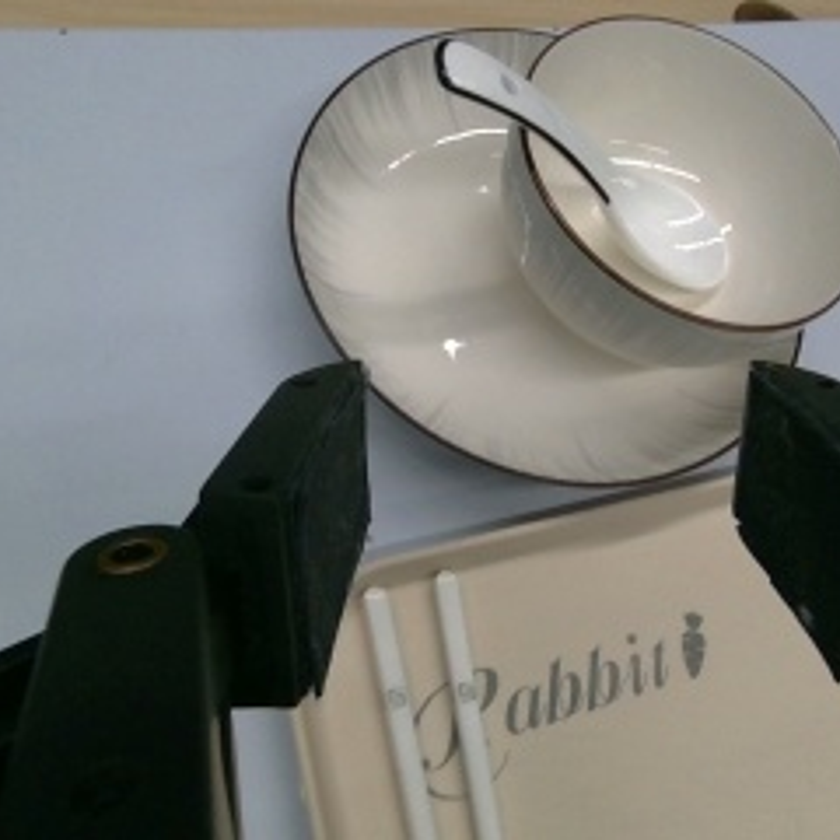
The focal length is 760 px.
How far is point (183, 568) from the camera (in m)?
0.071
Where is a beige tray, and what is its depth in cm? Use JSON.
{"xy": [733, 750], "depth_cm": 23.4}
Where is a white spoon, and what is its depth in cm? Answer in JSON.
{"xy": [670, 236], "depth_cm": 26.6}
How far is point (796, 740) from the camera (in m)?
0.241
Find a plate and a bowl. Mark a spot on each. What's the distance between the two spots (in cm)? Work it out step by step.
Plate: pixel (568, 414), depth ≈ 25.9 cm
Bowl: pixel (691, 113), depth ≈ 26.2 cm
Difference in the image plane ≈ 11.2 cm
Depth difference = 26.2 - 25.9 = 0.3 cm
Straight-line distance = sqrt(difference in the image plane^2 + depth difference^2) = sqrt(11.2^2 + 0.3^2) = 11.2 cm
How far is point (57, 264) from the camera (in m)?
0.241
